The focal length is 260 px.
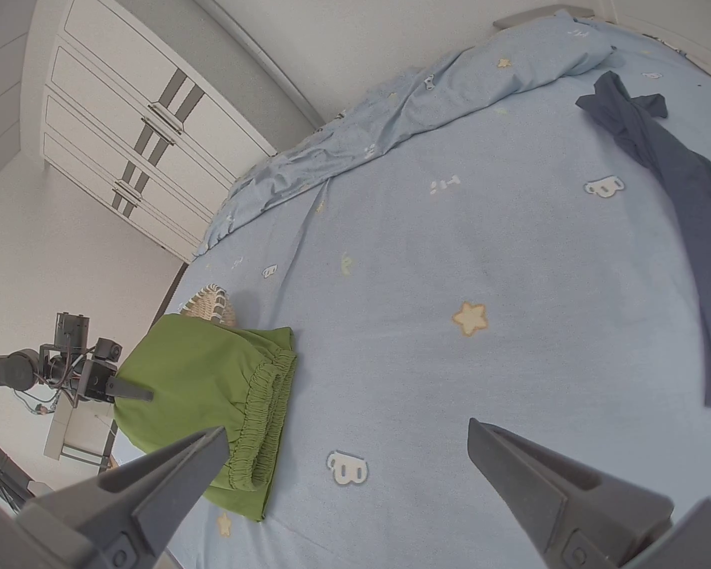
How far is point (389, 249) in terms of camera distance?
38.0cm

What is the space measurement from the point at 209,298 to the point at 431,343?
512 mm

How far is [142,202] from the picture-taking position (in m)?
1.564

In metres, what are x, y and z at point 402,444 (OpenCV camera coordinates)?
(0.046, 0.150, 0.217)

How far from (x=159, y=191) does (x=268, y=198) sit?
129.9 centimetres

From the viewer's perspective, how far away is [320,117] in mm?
1501

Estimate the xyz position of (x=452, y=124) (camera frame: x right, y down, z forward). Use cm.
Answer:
(21.0, -34.3, 49.3)

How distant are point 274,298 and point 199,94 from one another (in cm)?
120.1

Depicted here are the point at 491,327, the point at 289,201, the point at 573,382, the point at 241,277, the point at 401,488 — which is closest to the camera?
the point at 573,382

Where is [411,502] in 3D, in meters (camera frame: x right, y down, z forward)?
(0.052, 0.189, 0.180)

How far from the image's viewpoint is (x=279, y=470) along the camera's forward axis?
26.6cm

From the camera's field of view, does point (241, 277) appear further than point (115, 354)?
Yes

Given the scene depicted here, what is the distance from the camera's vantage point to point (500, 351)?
0.218 m

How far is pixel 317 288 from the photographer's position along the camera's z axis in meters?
0.427

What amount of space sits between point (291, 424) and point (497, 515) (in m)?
0.250

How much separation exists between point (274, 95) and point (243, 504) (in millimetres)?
1743

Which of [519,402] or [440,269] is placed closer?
[519,402]

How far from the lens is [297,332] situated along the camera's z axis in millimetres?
392

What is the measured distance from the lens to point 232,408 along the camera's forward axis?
11.22 inches

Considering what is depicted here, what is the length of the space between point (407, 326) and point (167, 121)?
1596 mm

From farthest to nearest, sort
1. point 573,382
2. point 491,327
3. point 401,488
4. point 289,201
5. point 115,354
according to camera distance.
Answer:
1. point 289,201
2. point 115,354
3. point 491,327
4. point 401,488
5. point 573,382

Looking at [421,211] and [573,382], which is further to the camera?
[421,211]

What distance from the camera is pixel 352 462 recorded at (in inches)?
9.08
